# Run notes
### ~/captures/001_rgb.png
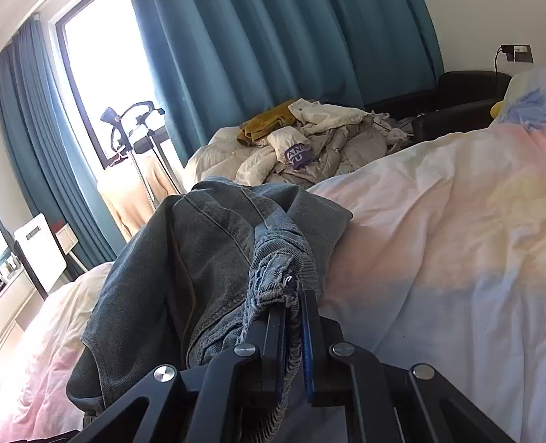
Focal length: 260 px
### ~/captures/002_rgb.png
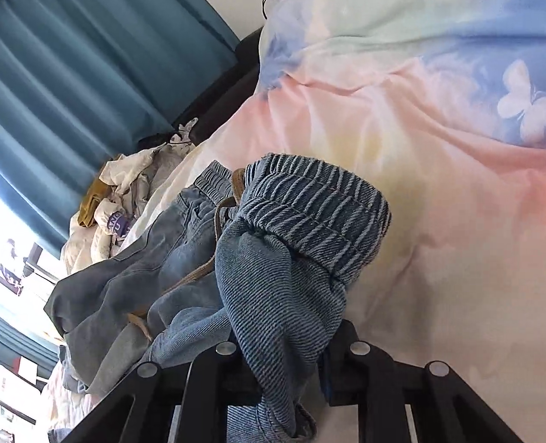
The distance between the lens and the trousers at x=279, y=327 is 8 centimetres.
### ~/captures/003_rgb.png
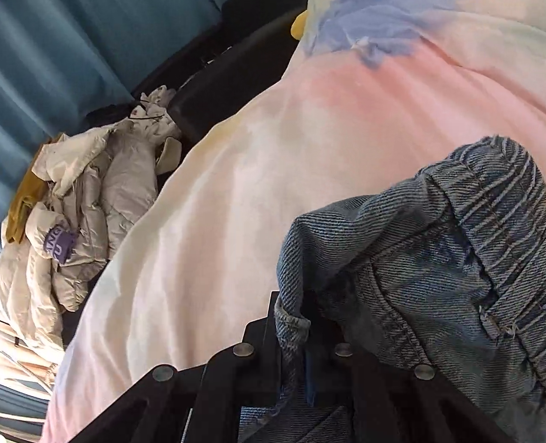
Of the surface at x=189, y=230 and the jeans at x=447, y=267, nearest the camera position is the jeans at x=447, y=267.
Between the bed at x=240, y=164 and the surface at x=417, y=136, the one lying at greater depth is the bed at x=240, y=164.
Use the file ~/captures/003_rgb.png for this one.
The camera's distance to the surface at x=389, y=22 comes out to 24 centimetres.
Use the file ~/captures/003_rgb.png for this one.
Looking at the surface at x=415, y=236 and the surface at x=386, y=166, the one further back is the surface at x=386, y=166.
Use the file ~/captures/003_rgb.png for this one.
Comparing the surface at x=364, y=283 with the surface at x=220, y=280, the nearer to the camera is the surface at x=364, y=283.
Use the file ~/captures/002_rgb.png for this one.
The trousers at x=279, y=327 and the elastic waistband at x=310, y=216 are 4 centimetres apart.
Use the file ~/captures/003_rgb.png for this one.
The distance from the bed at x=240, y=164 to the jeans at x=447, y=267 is 19 centimetres.
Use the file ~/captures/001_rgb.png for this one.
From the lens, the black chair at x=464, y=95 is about 105 centimetres away.
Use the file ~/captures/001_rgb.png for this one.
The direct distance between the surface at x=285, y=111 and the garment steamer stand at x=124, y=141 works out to 76 centimetres.
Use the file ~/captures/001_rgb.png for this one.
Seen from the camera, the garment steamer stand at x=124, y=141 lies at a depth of 106 centimetres.
